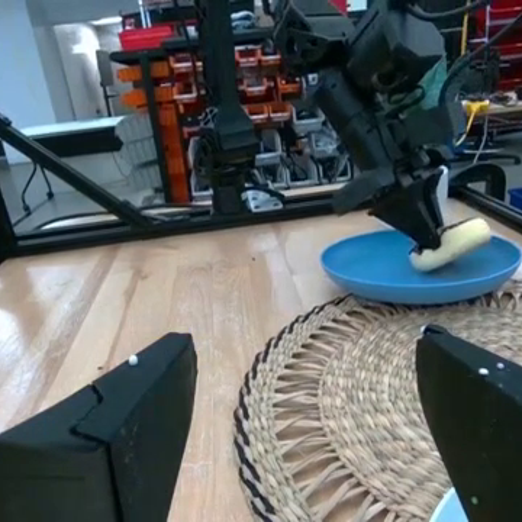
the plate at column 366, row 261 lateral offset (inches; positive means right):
4.2
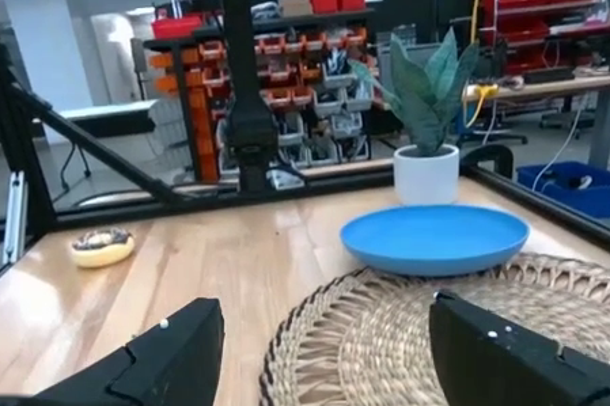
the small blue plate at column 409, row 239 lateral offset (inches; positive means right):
5.4
